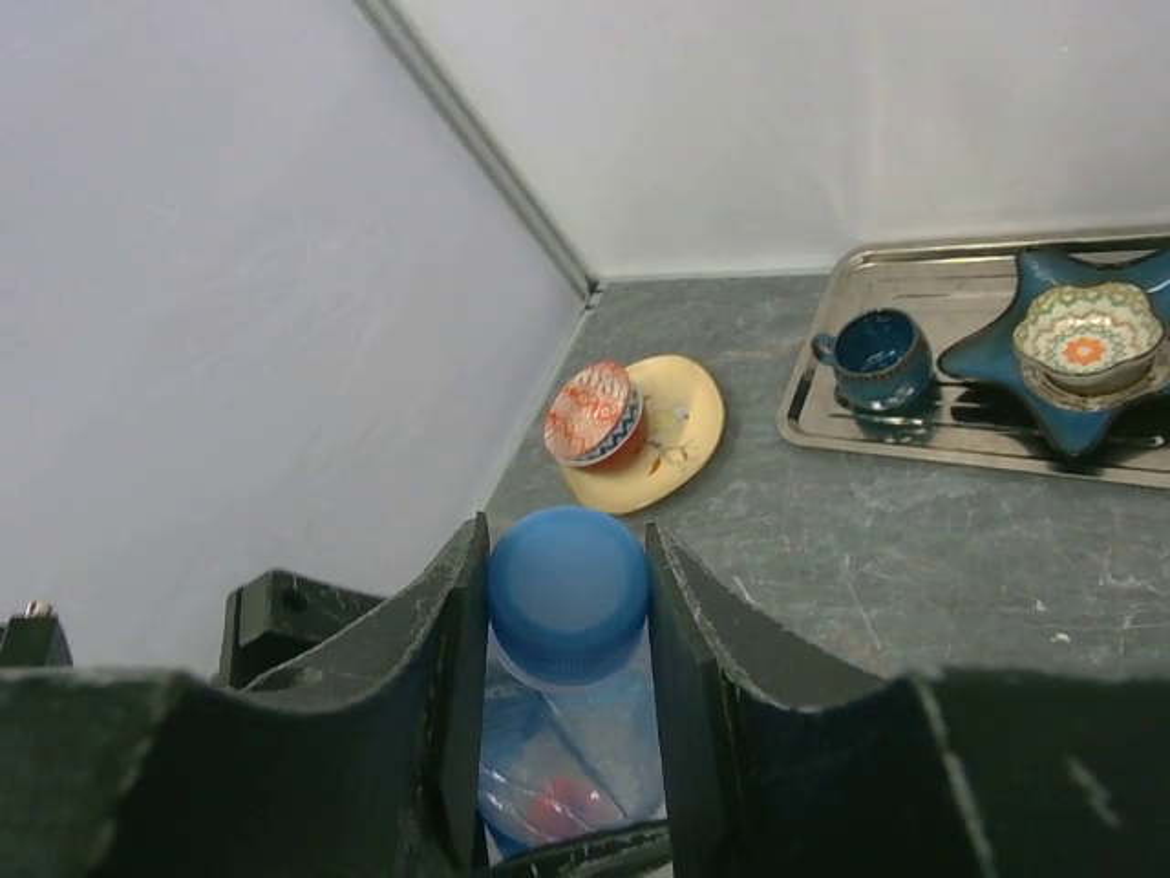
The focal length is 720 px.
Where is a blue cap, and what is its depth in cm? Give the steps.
Pixel: (567, 571)
Opposite edges: (568, 507), (568, 685)
Size in pixels = 685 - 507 = 178 px
Actual size: about 3.3 cm
Depth = focal length * actual size / size in pixels = 720 * 3.3 / 178 = 13.3 cm
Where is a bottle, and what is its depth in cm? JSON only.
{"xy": [571, 763], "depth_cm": 17.8}
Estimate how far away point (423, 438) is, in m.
0.891
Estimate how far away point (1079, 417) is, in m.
0.541
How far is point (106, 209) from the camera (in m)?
0.615
